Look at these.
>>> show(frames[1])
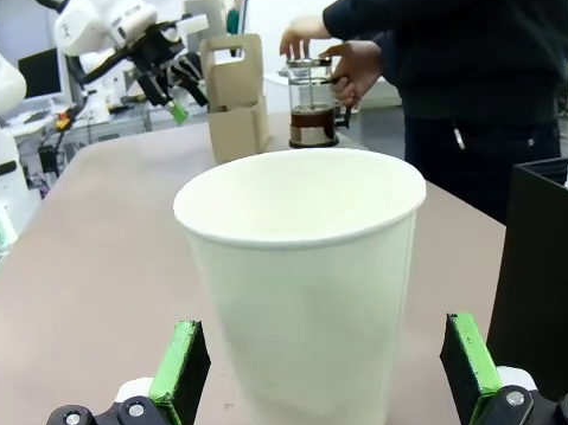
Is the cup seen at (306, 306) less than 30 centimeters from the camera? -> yes
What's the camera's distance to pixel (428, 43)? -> about 58.1 centimeters
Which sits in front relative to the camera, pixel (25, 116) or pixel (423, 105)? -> pixel (423, 105)
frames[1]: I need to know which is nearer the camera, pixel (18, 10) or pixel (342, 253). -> pixel (342, 253)
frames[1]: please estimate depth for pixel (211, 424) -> about 24.8 centimeters
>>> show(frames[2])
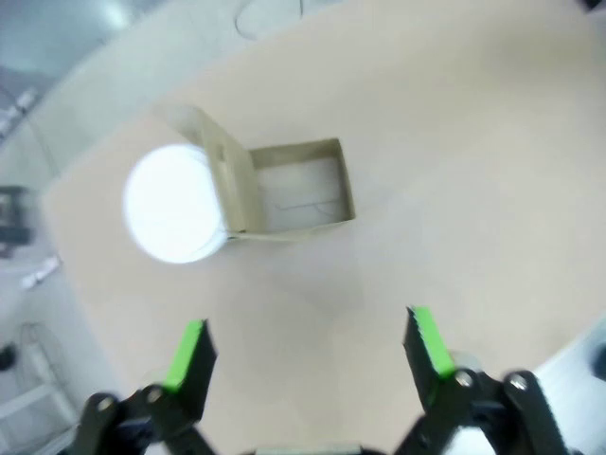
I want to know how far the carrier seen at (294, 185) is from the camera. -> about 41.7 centimeters
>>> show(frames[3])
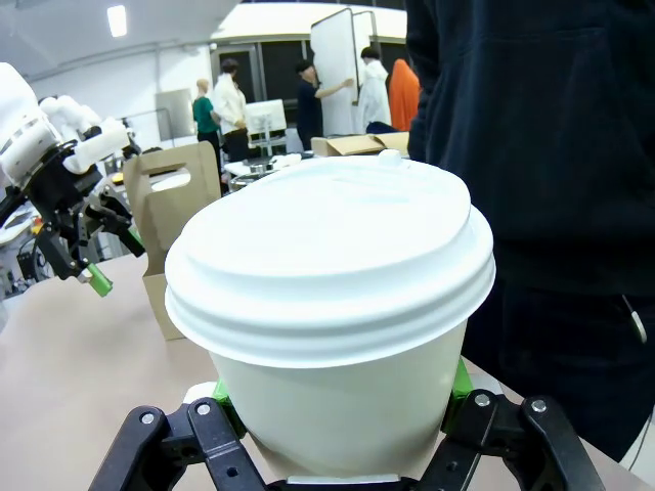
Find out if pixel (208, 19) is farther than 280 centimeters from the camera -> yes
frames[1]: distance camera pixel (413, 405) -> about 24.6 centimeters
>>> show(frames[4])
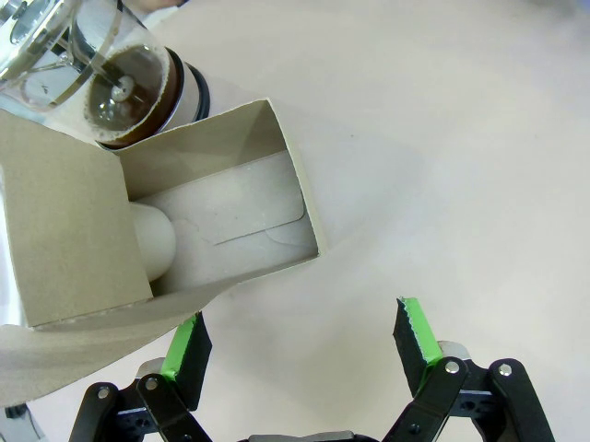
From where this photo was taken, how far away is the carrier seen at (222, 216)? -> about 25.3 centimeters
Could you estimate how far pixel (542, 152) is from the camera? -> about 21.8 centimeters
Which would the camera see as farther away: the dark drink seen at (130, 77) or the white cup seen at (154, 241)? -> the white cup
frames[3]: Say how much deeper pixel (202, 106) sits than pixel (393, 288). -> about 411.5 centimeters
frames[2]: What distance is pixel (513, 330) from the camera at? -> about 39.2 centimeters
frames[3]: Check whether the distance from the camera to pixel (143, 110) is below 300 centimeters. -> no
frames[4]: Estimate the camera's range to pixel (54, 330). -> about 9.0 centimeters
